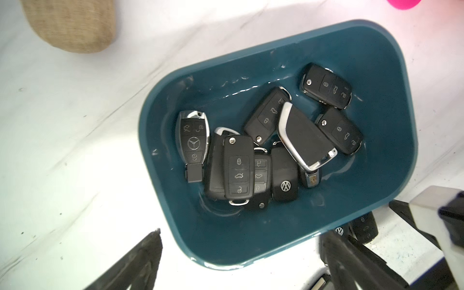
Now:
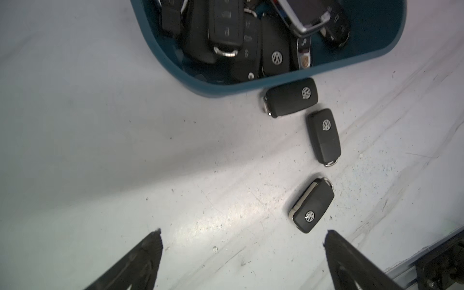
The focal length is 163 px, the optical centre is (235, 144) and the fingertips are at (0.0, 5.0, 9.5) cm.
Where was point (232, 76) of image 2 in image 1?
[245, 207]
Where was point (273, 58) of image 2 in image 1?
[282, 186]
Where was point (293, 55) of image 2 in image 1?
[302, 175]
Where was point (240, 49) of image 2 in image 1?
[251, 196]
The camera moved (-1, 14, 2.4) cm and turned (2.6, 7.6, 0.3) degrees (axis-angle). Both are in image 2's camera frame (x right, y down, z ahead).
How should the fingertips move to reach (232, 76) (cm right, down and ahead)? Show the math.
Match in image 1: (245, 207)
Lens distortion: small
With the camera's turn undone = (245, 207) rotated by (-2.6, -7.6, -0.3) degrees = (224, 216)
Shift in y = 216 - 76 = 140 px
Pixels from centre = 216 - 144 = 72 px
Depth = (focal length × move down - pixels from centre × move ahead) / shift = (163 × 14 - 72 × 2.4) / 140 = (2282 - 172.8) / 140 = 2109.2 / 140 = 15.1 cm
Right of the camera ≈ -0.3 cm
Down from the camera ≈ -5.9 cm
Offset = (right, down, depth) - fingertips = (-0.3, -5.9, 15.1) - (0.0, 5.0, 9.5) = (-0.3, -10.9, 5.6) cm
Would the fingertips close on that exact spot? no
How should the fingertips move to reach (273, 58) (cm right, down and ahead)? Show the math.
Match in image 1: (282, 186)
Lens distortion: small
With the camera's turn undone = (282, 186) rotated by (-2.6, -7.6, -0.3) degrees = (260, 192)
Shift in y = 192 - 58 = 134 px
Pixels from centre = 192 - 144 = 48 px
Depth = (focal length × move down - pixels from centre × move ahead) / shift = (163 × 14 - 48 × 2.4) / 134 = (2282 - 115.2) / 134 = 2166.8 / 134 = 16.2 cm
Right of the camera ≈ 3.8 cm
Down from the camera ≈ -8.0 cm
Offset = (right, down, depth) - fingertips = (3.8, -8.0, 16.2) - (0.0, 5.0, 9.5) = (3.8, -13.0, 6.7) cm
Would the fingertips close on that exact spot? no
